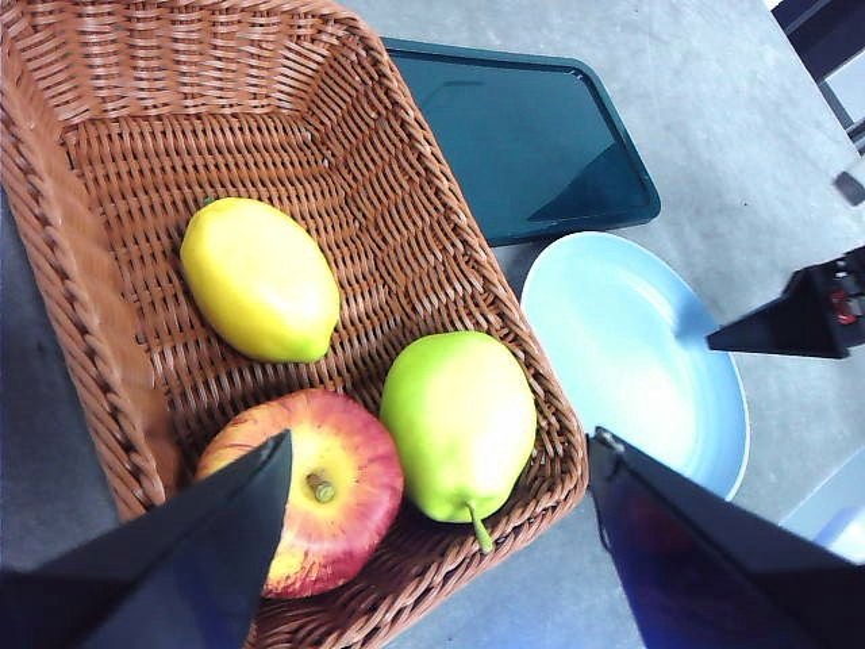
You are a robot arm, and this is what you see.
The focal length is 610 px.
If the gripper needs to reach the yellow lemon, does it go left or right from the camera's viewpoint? left
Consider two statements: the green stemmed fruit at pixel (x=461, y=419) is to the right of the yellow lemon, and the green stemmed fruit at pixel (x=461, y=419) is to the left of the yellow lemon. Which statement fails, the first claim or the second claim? the second claim
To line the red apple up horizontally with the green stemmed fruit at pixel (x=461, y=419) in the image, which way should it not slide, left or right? left
